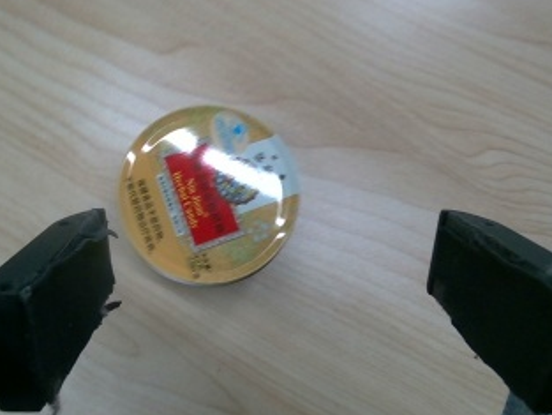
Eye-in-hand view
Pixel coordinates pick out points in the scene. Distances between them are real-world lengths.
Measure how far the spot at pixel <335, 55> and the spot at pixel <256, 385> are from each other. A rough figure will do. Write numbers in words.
six inches
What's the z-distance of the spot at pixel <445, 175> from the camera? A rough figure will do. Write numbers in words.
seven inches
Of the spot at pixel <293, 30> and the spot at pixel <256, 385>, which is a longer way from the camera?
the spot at pixel <293, 30>
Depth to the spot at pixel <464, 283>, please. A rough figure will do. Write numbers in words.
three inches
